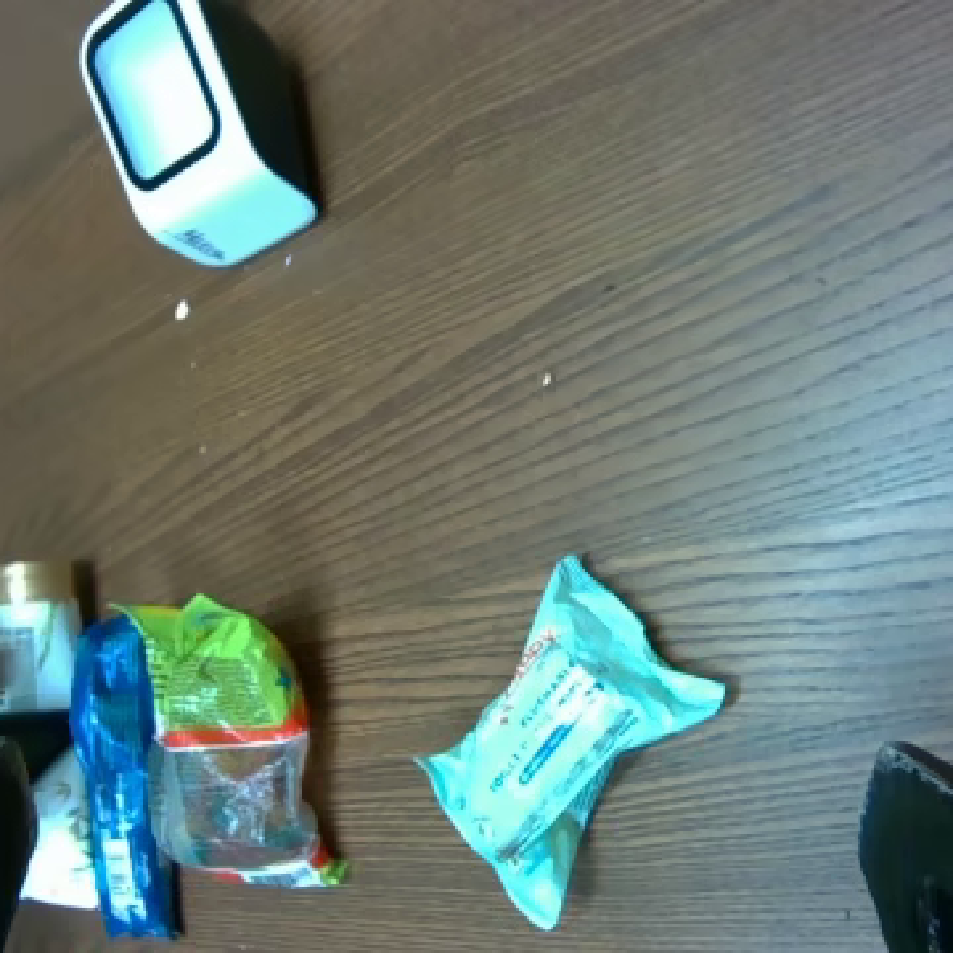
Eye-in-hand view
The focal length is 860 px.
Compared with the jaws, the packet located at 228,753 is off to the left.
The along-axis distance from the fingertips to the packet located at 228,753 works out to 25.1 cm.
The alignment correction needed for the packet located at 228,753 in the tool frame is 10.6 cm left and 22.7 cm down.
